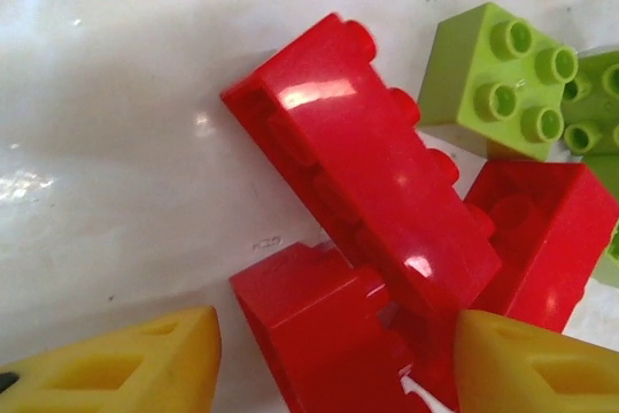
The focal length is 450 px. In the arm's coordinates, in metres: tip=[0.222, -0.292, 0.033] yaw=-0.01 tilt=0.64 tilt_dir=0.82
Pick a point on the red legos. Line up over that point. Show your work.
Red legos: pixel (369, 197)
Going straight down, the gripper lands at: (336, 331)
Offset right in the image ~ 0.001 m
Offset up in the image ~ 0.028 m
Image right, in the arm's axes = (cos(yaw), sin(yaw)) = (cos(-0.01), sin(-0.01)) = (1.000, -0.010)
Image up, in the arm's axes = (-sin(yaw), cos(yaw)) = (0.010, 1.000)
Move = offset right * image right + offset up * image up = 0.001 * (1.000, -0.010) + 0.028 * (0.010, 1.000) = (0.001, 0.028) m
Goal = tip + move = (0.222, -0.292) + (0.001, 0.028) = (0.223, -0.264) m
Distance to move = sqrt(0.001**2 + 0.028**2) = 0.028 m
Lined up before the move (within 0.02 m)? 0.028 >= 0.02, so no
